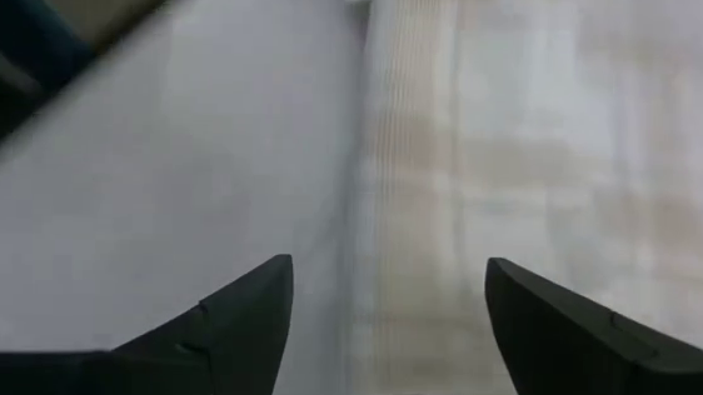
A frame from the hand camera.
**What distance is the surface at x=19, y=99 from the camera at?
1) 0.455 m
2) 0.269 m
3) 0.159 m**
3

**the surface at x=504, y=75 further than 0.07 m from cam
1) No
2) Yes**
2

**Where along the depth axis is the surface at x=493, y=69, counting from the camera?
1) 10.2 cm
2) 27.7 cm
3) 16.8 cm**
3

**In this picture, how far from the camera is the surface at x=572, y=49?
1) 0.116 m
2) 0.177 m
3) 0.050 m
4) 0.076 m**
2

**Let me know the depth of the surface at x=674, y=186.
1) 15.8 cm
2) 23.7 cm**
1

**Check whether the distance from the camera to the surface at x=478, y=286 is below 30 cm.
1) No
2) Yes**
2

